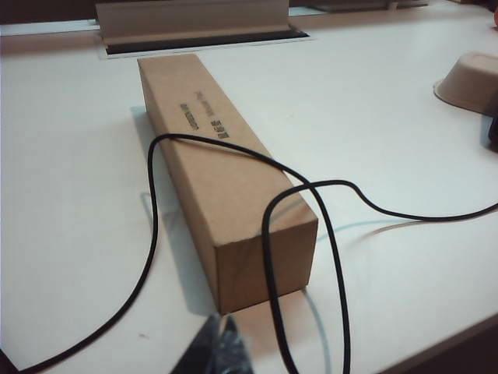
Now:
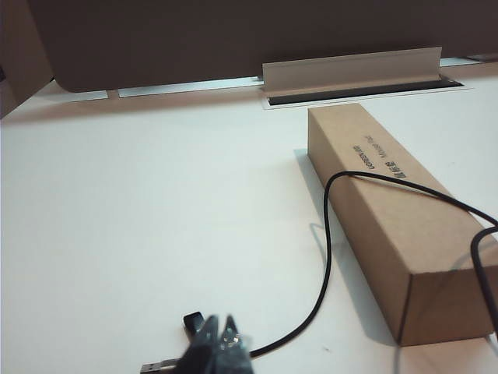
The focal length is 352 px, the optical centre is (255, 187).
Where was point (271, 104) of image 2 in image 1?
[108, 53]
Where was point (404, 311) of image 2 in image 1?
[217, 282]
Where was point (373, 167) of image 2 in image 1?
[198, 127]
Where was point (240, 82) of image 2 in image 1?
[74, 26]
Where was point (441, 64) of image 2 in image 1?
[290, 13]
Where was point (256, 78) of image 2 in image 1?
[94, 21]
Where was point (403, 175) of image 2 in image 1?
[226, 135]
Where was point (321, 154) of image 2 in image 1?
[154, 113]
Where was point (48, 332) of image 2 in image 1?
out of view
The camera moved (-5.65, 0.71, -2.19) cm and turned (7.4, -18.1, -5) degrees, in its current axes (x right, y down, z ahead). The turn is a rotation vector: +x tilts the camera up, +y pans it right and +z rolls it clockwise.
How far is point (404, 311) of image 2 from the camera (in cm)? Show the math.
In image 1: (217, 282)
Lens distortion: small
Corrected for the turn = (217, 282) rotated by (-7.4, 18.1, 5) degrees = (319, 336)
Disparity in x = 319 − 404 = -85 px
Pixels from centre = 319 − 255 = 64 px
Depth = (focal length × move right − pixels from centre × move ahead) ÷ disparity = (352 × (-5.65) − 64 × (-2.19)) ÷ (-85) = (-1988.8 − (-140.16)) ÷ (-85) = -1848.64 ÷ (-85) = 21.7 cm
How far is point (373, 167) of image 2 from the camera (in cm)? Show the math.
In image 1: (198, 127)
Lens distortion: small
Corrected for the turn = (198, 127) rotated by (-7.4, 18.1, 5) degrees = (314, 174)
Disparity in x = 314 − 373 = -59 px
Pixels from centre = 314 − 255 = 59 px
Depth = (focal length × move right − pixels from centre × move ahead) ÷ disparity = (352 × (-5.65) − 59 × (-2.19)) ÷ (-59) = (-1988.8 − (-129.21)) ÷ (-59) = -1859.59 ÷ (-59) = 31.5 cm
